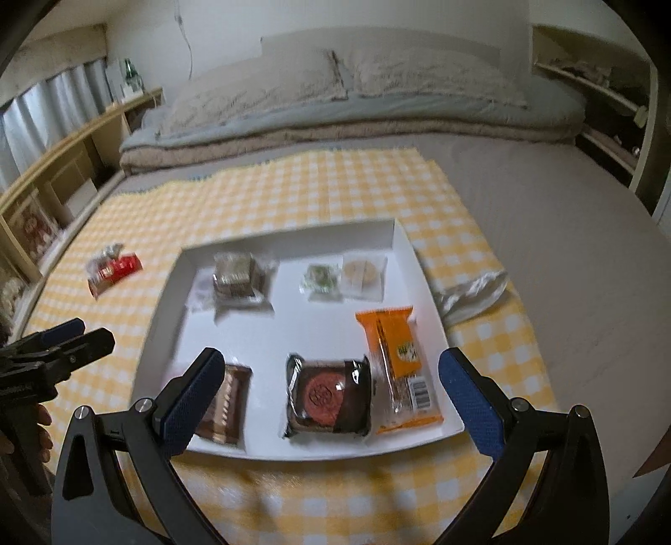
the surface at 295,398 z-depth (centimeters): 20
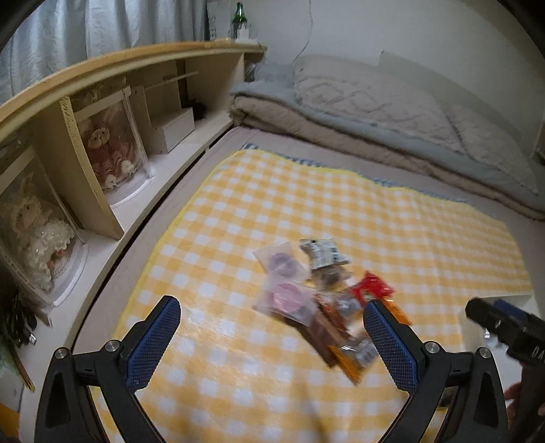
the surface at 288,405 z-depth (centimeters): 19
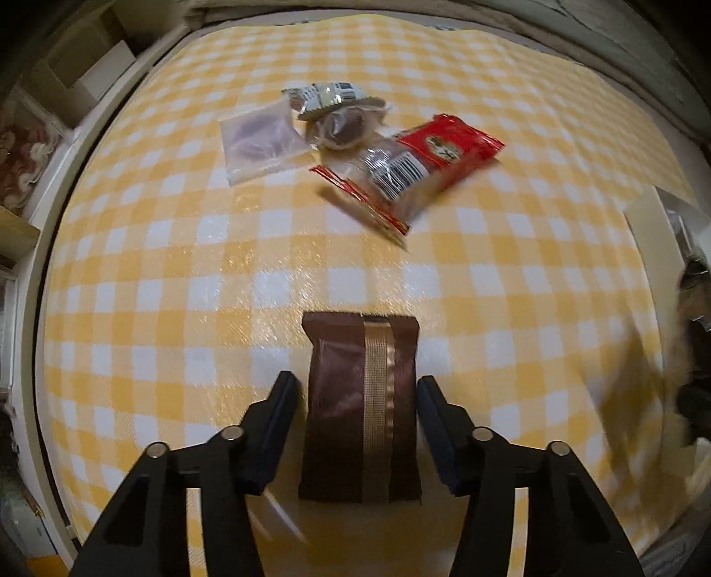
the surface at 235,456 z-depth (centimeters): 6
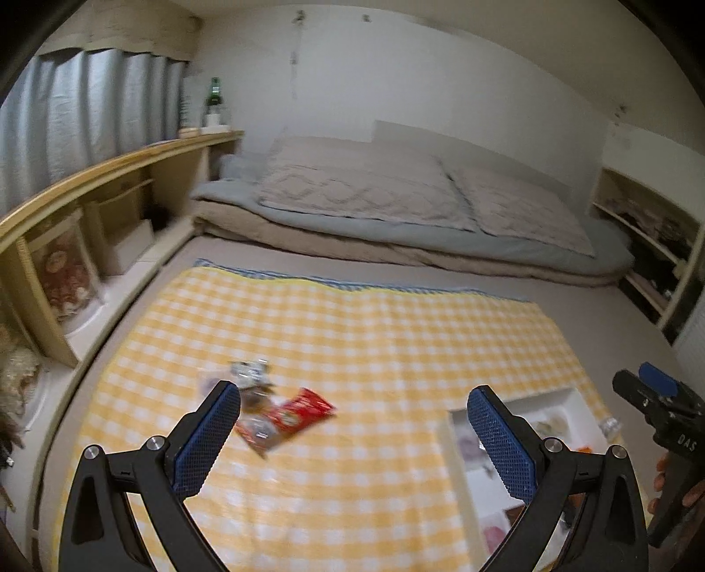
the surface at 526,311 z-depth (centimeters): 67
